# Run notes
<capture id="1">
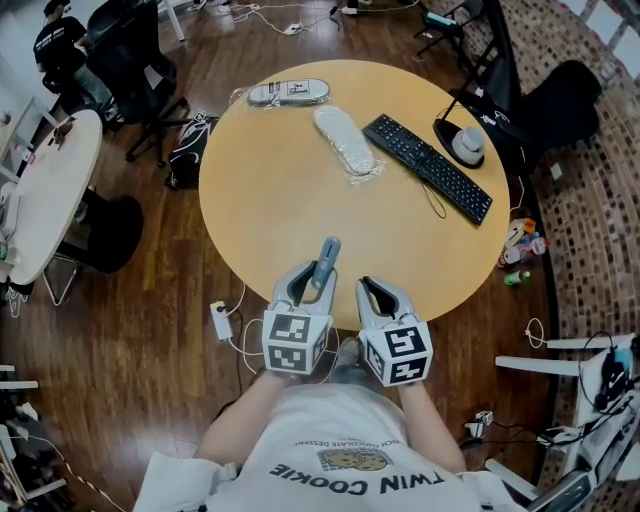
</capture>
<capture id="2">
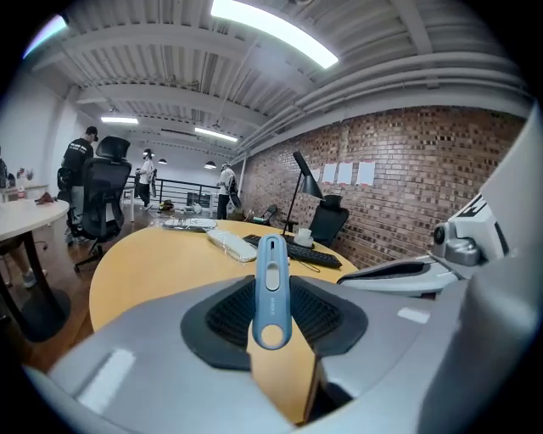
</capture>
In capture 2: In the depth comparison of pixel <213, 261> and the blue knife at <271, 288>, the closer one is the blue knife at <271, 288>.
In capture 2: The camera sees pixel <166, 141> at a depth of 145.1 inches.
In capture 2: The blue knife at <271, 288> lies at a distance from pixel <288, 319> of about 1.1 inches.
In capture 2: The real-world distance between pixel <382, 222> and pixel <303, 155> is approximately 70.1 inches.
